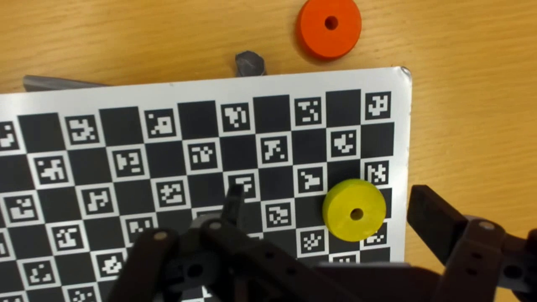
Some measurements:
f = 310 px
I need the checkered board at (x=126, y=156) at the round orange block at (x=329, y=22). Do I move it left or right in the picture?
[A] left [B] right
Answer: [B] right
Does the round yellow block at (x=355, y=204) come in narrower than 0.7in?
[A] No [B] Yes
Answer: [A] No
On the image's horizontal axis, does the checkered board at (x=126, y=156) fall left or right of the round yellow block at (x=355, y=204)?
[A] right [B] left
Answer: [B] left
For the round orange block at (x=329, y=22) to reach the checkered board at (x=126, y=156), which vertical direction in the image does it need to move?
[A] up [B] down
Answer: [B] down
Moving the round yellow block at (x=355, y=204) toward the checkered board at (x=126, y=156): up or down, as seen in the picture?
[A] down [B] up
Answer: [B] up
